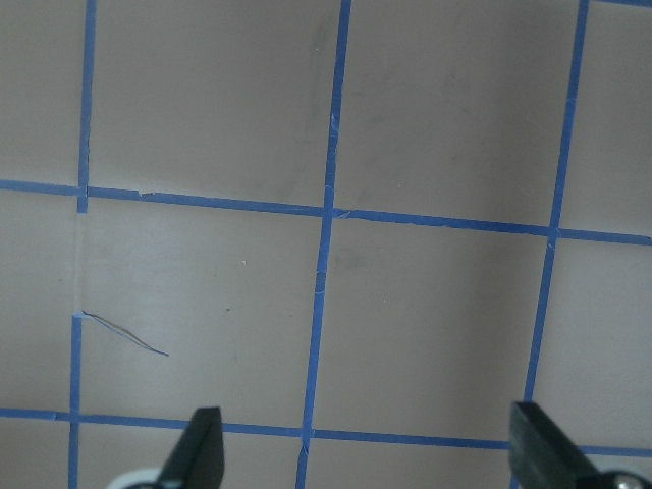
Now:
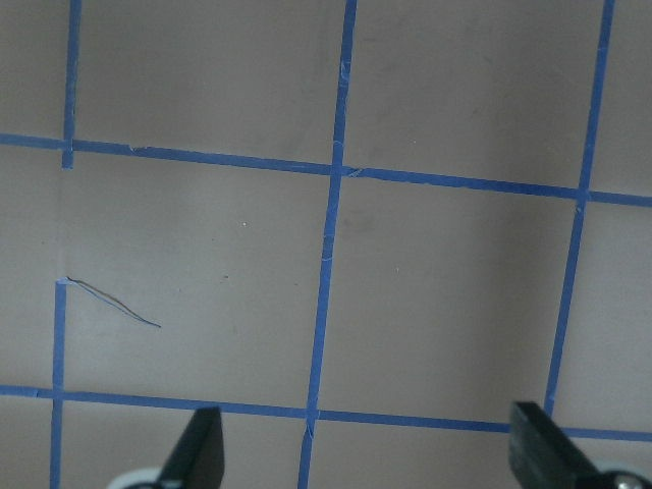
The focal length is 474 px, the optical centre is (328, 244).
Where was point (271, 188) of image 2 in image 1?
[268, 229]
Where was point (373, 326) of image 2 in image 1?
[362, 353]
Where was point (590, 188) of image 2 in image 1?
[560, 226]
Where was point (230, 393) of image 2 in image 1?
[232, 415]
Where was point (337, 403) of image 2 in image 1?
[330, 424]
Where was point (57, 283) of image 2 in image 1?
[73, 317]
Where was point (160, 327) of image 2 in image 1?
[167, 356]
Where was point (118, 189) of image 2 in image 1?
[129, 231]
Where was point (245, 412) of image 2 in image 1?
[245, 432]
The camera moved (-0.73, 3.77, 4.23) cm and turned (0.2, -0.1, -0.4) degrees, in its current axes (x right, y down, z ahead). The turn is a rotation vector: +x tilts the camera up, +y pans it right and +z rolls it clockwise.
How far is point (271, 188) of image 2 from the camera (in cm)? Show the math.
In image 1: (268, 229)
Lens distortion: small
Corrected for the turn = (268, 229) rotated by (-0.2, 0.1, 0.4) degrees = (269, 230)
Parallax in y = 230 − 188 = 42 px
Pixels from centre = 230 − 244 = -14 px
Depth = (focal length × move down − pixels from centre × move ahead) / parallax = (474 × 3.77 − (-14) × 4.23) / 42 = (1786.98 − (-59.22)) / 42 = 1846.2 / 42 = 44.0 cm
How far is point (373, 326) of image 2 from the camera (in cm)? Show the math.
In image 1: (362, 353)
Lens distortion: small
Corrected for the turn = (362, 353) rotated by (-0.2, 0.1, 0.4) degrees = (362, 355)
Parallax in y = 355 − 326 = 29 px
Pixels from centre = 355 − 244 = 111 px
Depth = (focal length × move down − pixels from centre × move ahead) / parallax = (474 × 3.77 − 111 × 4.23) / 29 = (1786.98 − 469.53) / 29 = 1317.45 / 29 = 45.4 cm
